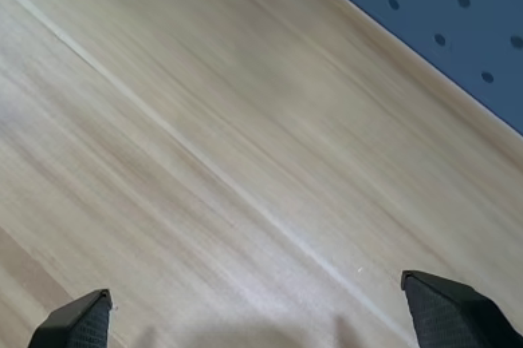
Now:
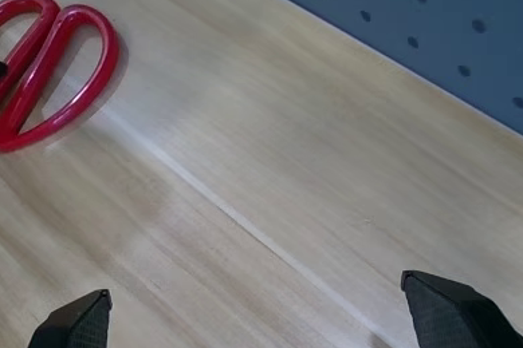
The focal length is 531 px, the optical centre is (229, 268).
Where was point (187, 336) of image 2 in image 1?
[10, 142]
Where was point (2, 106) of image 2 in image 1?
out of view
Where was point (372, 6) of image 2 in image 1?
out of view
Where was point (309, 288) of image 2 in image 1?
[122, 101]
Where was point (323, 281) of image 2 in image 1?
[136, 95]
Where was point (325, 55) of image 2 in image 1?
out of view
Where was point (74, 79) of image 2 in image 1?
out of view
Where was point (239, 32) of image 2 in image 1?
out of view
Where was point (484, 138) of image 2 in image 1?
out of view
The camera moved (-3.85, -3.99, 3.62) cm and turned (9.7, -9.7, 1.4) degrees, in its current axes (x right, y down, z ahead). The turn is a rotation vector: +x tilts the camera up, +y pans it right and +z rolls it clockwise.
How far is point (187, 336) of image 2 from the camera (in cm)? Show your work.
Same point in image 1: (10, 142)
Lens distortion: small
Without the rotation = (10, 142) rotated by (-9.7, 9.7, -1.4) degrees = (111, 242)
Parallax in y = 242 - 336 = -94 px
Pixels from centre = 242 - 268 = -26 px
Depth = (focal length * move down - pixels from centre * move ahead) / parallax = (531 * (-3.99) - (-26) * 3.62) / (-94) = (-2118.69 - (-94.12)) / (-94) = -2024.57 / (-94) = 21.5 cm
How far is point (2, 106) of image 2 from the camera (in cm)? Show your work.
Same point in image 1: out of view, so can't triangulate
Depth ~ 25.7 cm
